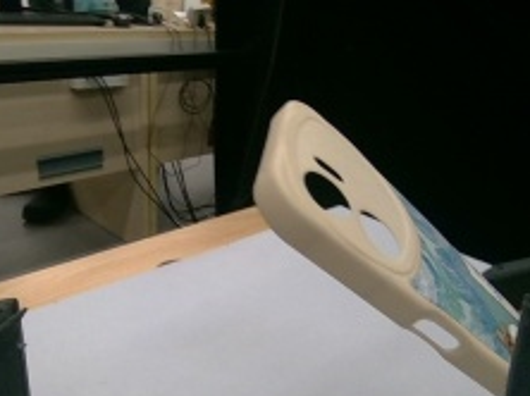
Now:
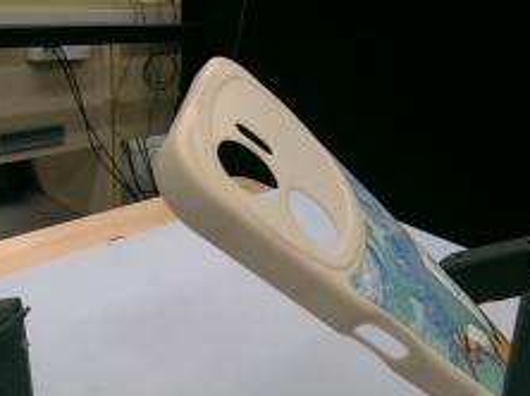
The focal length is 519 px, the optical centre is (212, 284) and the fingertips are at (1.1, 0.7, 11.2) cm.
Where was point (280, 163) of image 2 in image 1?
[350, 189]
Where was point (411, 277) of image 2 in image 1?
[460, 283]
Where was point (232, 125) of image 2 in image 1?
[312, 159]
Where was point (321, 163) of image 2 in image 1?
[381, 189]
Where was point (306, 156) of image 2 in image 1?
[369, 183]
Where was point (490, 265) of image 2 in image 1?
out of view
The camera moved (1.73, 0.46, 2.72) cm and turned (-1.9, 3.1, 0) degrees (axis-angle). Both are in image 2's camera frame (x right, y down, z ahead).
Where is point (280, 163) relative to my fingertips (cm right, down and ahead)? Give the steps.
Same point in image 1: (350, 189)
Lens distortion: small
Without the rotation = (350, 189) rotated by (1.9, -3.1, 0) degrees = (321, 172)
Disparity in x = 321 - 280 = 41 px
Pixels from centre = 321 - 212 = 109 px
Depth = (focal length × move right - pixels from centre × move ahead) / disparity = (519 × 1.73 - 109 × 2.72) / 41 = (897.87 - 296.48) / 41 = 601.39 / 41 = 14.7 cm
Right of the camera = (x - centre x) × depth / focal length = (280 - 212) × 14.7 / 519 = 1.9 cm
Down from the camera = (y - centre y) × depth / focal length = (163 - 284) × 14.7 / 519 = -3.4 cm
Offset = (right, down, depth) - fingertips = (1.9, -3.4, 14.7) - (1.1, 0.7, 11.2) = (0.8, -4.1, 3.5) cm
Between the fingers? no
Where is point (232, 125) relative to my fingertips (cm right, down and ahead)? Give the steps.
Same point in image 1: (312, 159)
Lens distortion: small
Without the rotation = (312, 159) rotated by (1.9, -3.1, 0) degrees = (284, 142)
Disparity in x = 284 - 232 = 52 px
Pixels from centre = 284 - 212 = 72 px
Depth = (focal length × move right - pixels from centre × move ahead) / disparity = (519 × 1.73 - 72 × 2.72) / 52 = (897.87 - 195.84) / 52 = 702.03 / 52 = 13.5 cm
Right of the camera = (x - centre x) × depth / focal length = (232 - 212) × 13.5 / 519 = 0.5 cm
Down from the camera = (y - centre y) × depth / focal length = (125 - 284) × 13.5 / 519 = -4.1 cm
Offset = (right, down, depth) - fingertips = (0.5, -4.1, 13.5) - (1.1, 0.7, 11.2) = (-0.6, -4.8, 2.3) cm
Between the fingers? no
